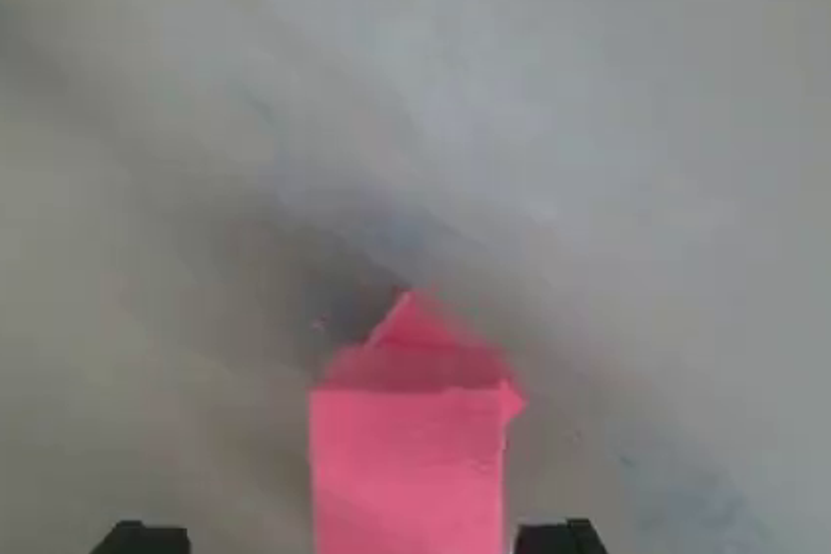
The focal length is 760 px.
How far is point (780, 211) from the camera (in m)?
0.34
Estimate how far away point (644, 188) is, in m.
0.34
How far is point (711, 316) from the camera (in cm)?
35.2
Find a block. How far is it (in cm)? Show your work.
Location: (412, 458)
Edges: (309, 428), (506, 431)
Span in pixels = sqrt((506 - 309)^2 + (431 - 428)^2) = 197 px
Real span ≈ 6.2 cm
Distance = focal length * real span / span in pixels = 760 * 6.2 / 197 = 23.9 cm
